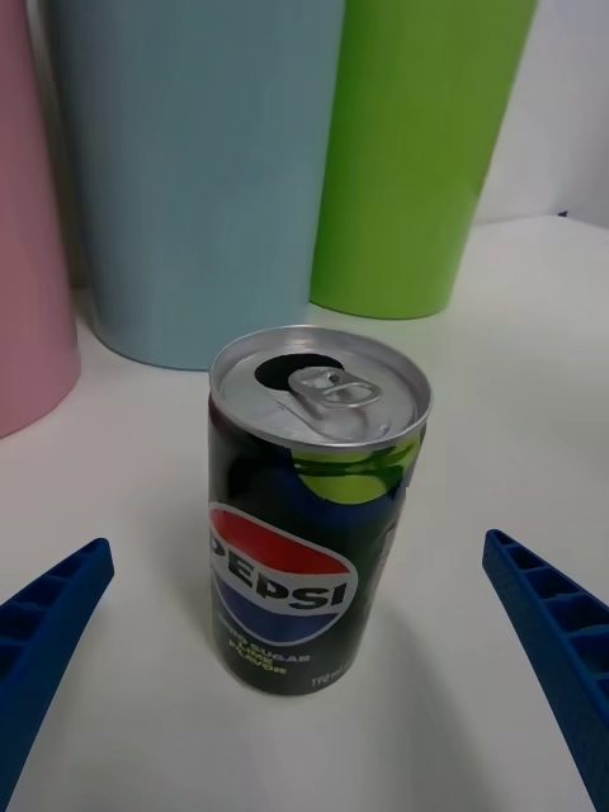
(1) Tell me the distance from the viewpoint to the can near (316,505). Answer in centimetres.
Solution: About 10.6cm
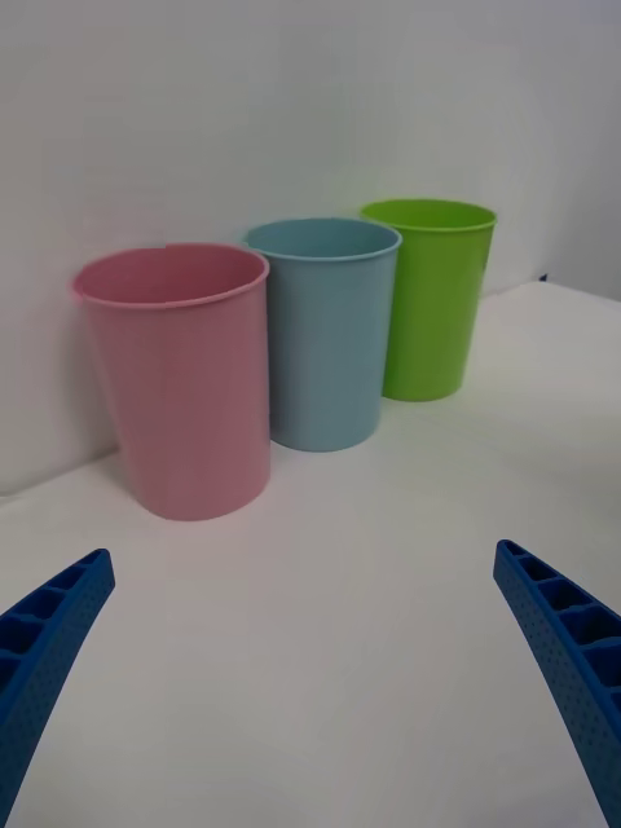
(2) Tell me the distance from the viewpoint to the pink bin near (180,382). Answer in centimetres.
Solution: About 40.7cm
